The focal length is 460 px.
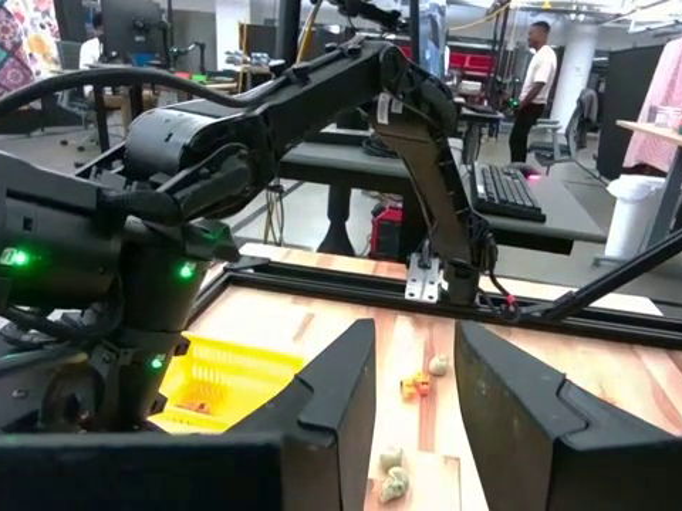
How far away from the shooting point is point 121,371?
0.863 feet

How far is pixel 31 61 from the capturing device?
539.8 cm

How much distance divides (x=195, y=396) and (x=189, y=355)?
0.047 metres

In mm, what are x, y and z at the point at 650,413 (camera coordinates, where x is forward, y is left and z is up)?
(508, -362, -186)

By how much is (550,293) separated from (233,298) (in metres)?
0.529

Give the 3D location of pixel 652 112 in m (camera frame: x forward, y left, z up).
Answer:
(3.318, -2.373, 1.088)

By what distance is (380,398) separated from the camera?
51.8 cm

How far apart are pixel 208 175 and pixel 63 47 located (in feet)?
20.190

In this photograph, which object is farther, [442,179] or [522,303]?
[522,303]

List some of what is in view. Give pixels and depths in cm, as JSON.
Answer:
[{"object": "yellow bin", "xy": [236, 376], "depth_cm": 50.8}]

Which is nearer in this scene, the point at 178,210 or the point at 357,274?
the point at 178,210

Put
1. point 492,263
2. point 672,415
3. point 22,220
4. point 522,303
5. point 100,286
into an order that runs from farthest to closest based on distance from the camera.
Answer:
point 522,303, point 492,263, point 672,415, point 100,286, point 22,220

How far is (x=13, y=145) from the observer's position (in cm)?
510.5

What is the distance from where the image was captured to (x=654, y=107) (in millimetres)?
3304

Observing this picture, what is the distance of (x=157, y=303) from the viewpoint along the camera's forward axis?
0.268 metres

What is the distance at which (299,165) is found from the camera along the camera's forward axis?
1.068 meters

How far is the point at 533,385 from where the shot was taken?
0.070 meters

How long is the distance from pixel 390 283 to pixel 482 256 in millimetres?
167
